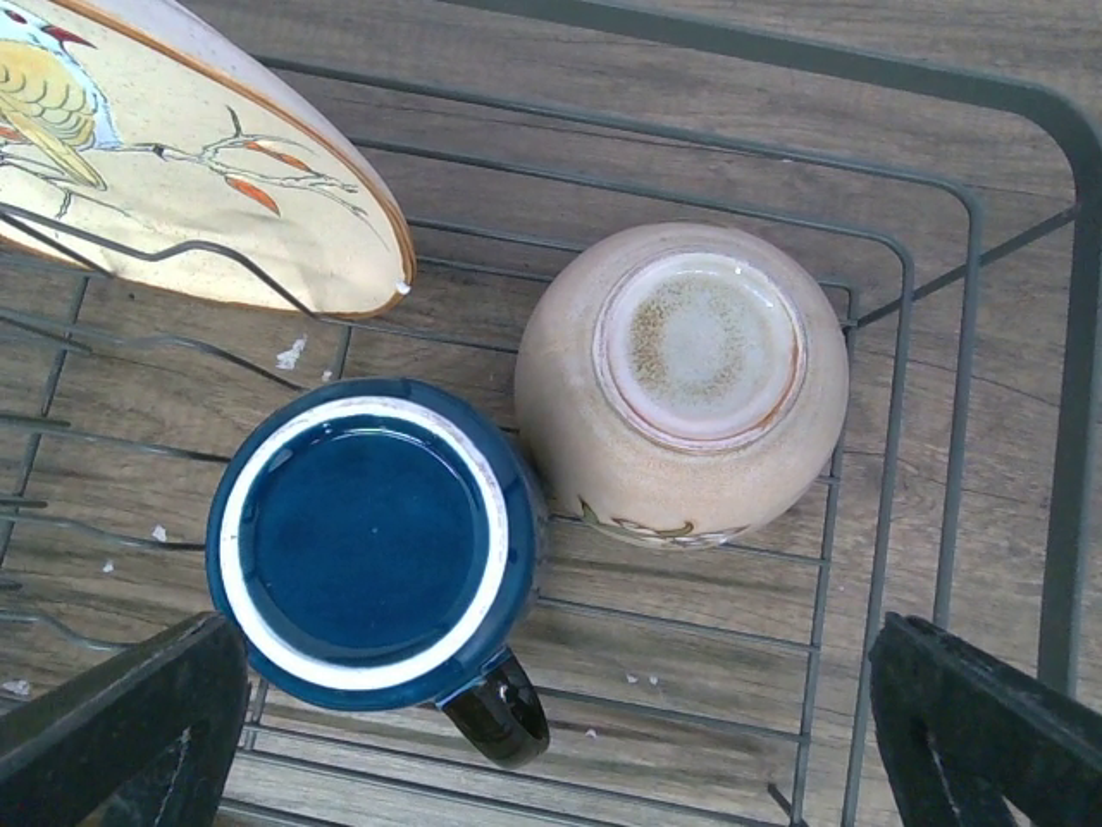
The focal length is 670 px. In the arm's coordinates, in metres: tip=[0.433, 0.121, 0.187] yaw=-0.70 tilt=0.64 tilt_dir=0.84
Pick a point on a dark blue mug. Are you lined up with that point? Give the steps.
Dark blue mug: pixel (362, 543)
Where the gripper would land if lowered vertically: (549, 592)
Error right in the image ≈ -0.047 m
Error up in the image ≈ 0.017 m
Image right, in the arm's axes = (cos(yaw), sin(yaw)) = (cos(-0.70), sin(-0.70)) = (0.765, -0.644)
Image up, in the arm's axes = (-sin(yaw), cos(yaw)) = (0.644, 0.765)
Move = error right × image right + error up × image up = -0.047 × (0.765, -0.644) + 0.017 × (0.644, 0.765) = (-0.025, 0.043) m
Goal = tip + move = (0.433, 0.121) + (-0.025, 0.043) = (0.408, 0.164) m
Distance to move = √((-0.025)² + 0.043²) = 0.050 m
Lined up (within 0.02 m)? 0.050 ≥ 0.02, so no
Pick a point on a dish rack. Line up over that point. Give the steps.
Dish rack: pixel (1078, 345)
Where the gripper would land if lowered vertically: (549, 592)
Error right in the image ≈ 0.127 m
Error up in the image ≈ 0.064 m
Image right, in the arm's axes = (cos(yaw), sin(yaw)) = (cos(-0.70), sin(-0.70)) = (0.765, -0.644)
Image up, in the arm's axes = (-sin(yaw), cos(yaw)) = (0.644, 0.765)
Move = error right × image right + error up × image up = 0.127 × (0.765, -0.644) + 0.064 × (0.644, 0.765) = (0.138, -0.033) m
Goal = tip + move = (0.433, 0.121) + (0.138, -0.033) = (0.571, 0.088) m
Distance to move = √(0.138² + (-0.033)²) = 0.142 m
Lined up already (within 0.02 m)? 0.142 ≥ 0.02, so no
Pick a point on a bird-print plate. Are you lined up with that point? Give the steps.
Bird-print plate: pixel (190, 155)
Where the gripper would land if lowered vertically: (549, 592)
Error right in the image ≈ -0.102 m
Error up in the image ≈ 0.124 m
Image right, in the arm's axes = (cos(yaw), sin(yaw)) = (cos(-0.70), sin(-0.70)) = (0.765, -0.644)
Image up, in the arm's axes = (-sin(yaw), cos(yaw)) = (0.644, 0.765)
Move = error right × image right + error up × image up = -0.102 × (0.765, -0.644) + 0.124 × (0.644, 0.765) = (0.002, 0.161) m
Goal = tip + move = (0.433, 0.121) + (0.002, 0.161) = (0.435, 0.282) m
Distance to move = √(0.002² + 0.161²) = 0.161 m
Lined up (within 0.02 m)? 0.161 ≥ 0.02, so no
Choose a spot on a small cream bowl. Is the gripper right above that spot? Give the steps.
Small cream bowl: pixel (681, 379)
Where the gripper would land if lowered vertically: (549, 592)
Error right in the image ≈ 0.036 m
Error up in the image ≈ 0.062 m
Image right, in the arm's axes = (cos(yaw), sin(yaw)) = (cos(-0.70), sin(-0.70)) = (0.765, -0.644)
Image up, in the arm's axes = (-sin(yaw), cos(yaw)) = (0.644, 0.765)
Move = error right × image right + error up × image up = 0.036 × (0.765, -0.644) + 0.062 × (0.644, 0.765) = (0.067, 0.024) m
Goal = tip + move = (0.433, 0.121) + (0.067, 0.024) = (0.500, 0.145) m
Distance to move = √(0.067² + 0.024²) = 0.071 m
Lined up (within 0.02 m)? 0.071 ≥ 0.02, so no
